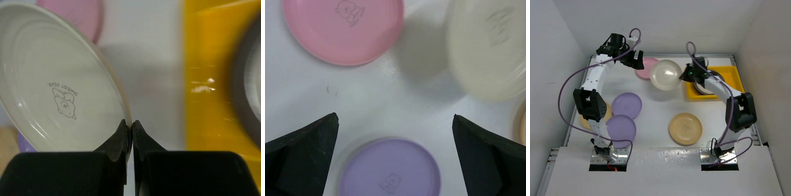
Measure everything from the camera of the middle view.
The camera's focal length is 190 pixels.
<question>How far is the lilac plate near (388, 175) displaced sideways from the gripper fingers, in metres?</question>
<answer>0.025 m to the left.</answer>
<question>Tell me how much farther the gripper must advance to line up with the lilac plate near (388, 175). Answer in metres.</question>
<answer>0.040 m.</answer>
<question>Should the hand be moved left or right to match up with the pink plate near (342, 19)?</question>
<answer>Left.</answer>
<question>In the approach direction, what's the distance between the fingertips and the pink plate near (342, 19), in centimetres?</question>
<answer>23.9 cm.</answer>
